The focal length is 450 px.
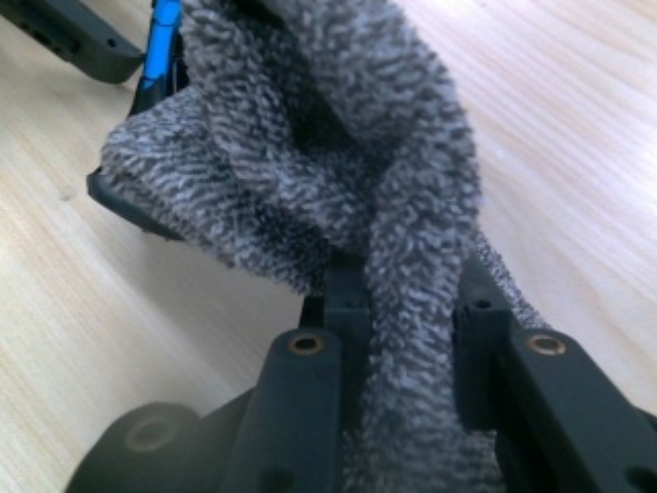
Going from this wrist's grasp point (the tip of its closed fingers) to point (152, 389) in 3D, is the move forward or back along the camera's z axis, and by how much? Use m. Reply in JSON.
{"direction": "forward", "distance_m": 0.025}

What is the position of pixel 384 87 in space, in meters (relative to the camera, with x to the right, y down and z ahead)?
(0.010, -0.027, 0.075)

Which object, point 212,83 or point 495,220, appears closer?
point 212,83

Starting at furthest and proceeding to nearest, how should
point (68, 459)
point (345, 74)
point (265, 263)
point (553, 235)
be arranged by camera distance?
point (553, 235)
point (68, 459)
point (265, 263)
point (345, 74)

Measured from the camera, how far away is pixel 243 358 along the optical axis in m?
0.14

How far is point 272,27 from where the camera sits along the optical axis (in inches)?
3.25

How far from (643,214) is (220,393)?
167 millimetres

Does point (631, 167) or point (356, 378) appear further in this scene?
point (631, 167)

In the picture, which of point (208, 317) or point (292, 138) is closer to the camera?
point (292, 138)

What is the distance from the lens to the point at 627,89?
0.625ft

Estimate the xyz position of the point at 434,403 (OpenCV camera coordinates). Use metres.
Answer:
(0.018, 0.026, 0.073)

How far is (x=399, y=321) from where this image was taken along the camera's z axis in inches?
2.98

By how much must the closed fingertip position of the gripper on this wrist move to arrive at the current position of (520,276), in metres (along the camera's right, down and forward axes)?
(0.051, 0.004, 0.042)

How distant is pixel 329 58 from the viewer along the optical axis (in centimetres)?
7.5

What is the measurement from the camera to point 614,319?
0.15 metres

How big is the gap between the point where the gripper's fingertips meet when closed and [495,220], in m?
0.07

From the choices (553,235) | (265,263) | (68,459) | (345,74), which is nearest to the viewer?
(345,74)

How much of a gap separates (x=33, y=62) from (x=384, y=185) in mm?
179

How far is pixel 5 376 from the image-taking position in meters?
0.14

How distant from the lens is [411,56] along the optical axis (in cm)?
7.3

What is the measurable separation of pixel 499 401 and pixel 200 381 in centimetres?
9.5

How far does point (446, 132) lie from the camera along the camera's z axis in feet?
0.24

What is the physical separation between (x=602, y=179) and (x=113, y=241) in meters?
0.18

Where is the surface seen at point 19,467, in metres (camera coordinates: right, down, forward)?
(-0.085, 0.061, 0.128)

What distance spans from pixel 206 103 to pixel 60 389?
0.10m

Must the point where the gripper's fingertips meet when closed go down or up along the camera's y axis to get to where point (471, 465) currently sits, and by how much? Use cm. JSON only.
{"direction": "down", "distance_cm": 3.1}

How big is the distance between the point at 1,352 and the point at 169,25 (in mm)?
117
